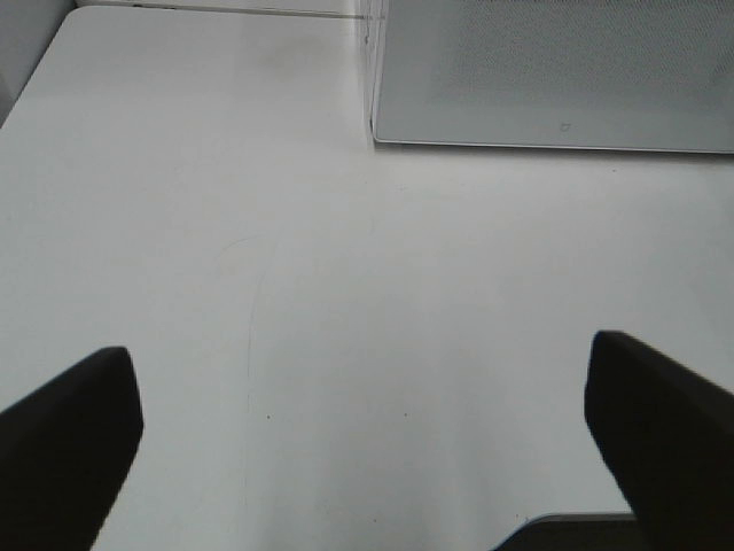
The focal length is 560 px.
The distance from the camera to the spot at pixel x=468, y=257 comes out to 471 mm.
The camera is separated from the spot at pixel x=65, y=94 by 583 mm.
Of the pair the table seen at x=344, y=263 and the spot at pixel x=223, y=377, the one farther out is the table seen at x=344, y=263.
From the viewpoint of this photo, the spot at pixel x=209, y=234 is 471 mm away.
